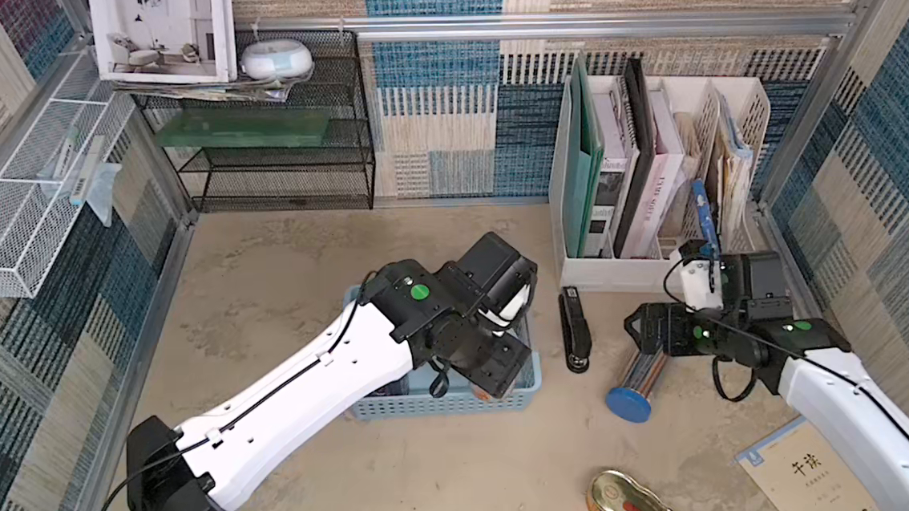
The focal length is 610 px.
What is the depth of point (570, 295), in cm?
104.3
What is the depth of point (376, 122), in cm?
112.5
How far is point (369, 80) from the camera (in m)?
1.060
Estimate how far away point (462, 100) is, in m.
1.102
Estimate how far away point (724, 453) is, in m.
0.905
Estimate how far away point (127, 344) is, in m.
1.059
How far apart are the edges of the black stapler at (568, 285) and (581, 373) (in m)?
0.151
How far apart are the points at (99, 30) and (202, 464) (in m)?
0.654
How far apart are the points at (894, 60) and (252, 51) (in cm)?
96.3
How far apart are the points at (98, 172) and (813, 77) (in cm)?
114.8
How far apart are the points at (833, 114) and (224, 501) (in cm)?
111.3
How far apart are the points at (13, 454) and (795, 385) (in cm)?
92.4
